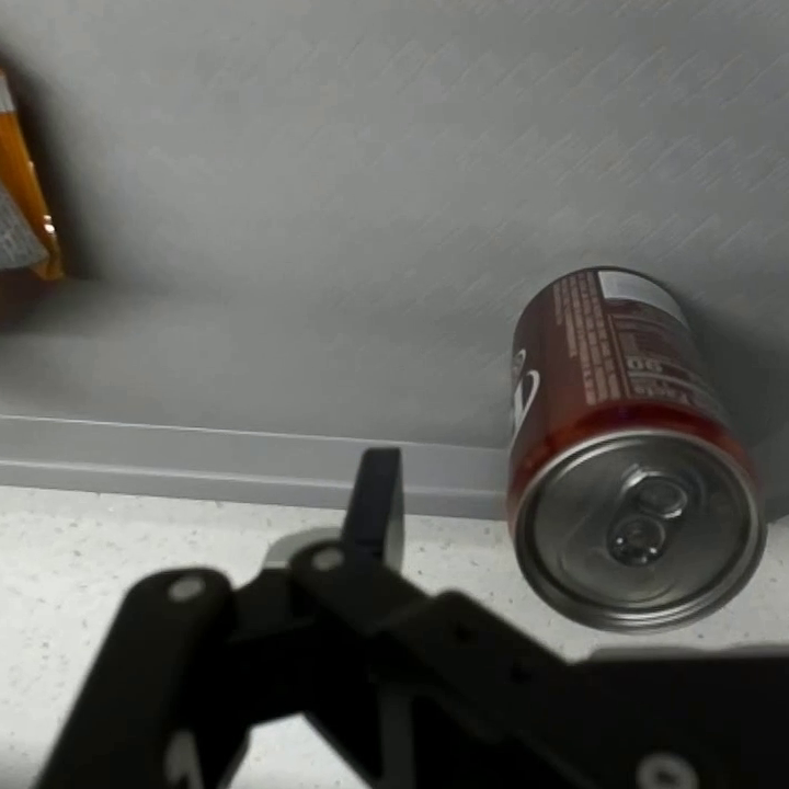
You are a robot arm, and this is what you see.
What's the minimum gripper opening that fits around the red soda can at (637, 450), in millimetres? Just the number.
48
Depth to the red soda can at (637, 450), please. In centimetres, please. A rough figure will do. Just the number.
17
